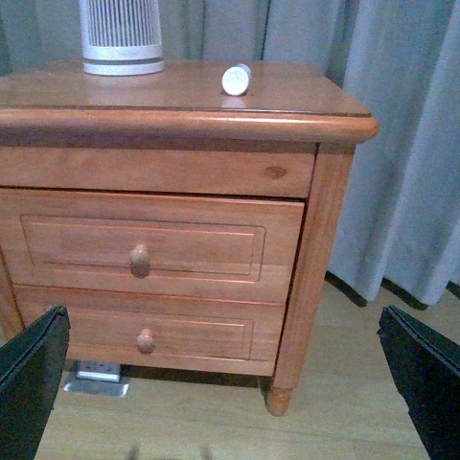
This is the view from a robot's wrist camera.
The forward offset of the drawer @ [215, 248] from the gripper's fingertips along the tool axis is 31 cm.
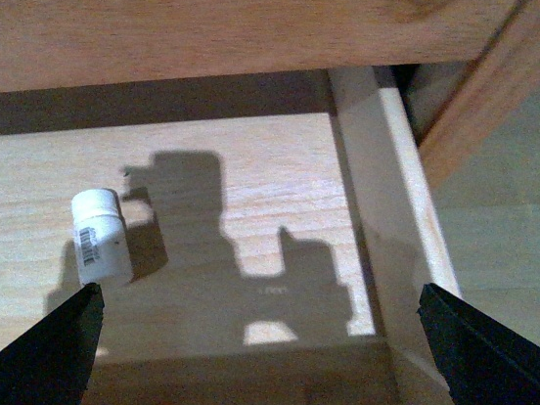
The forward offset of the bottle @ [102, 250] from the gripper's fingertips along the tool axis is 10 cm.
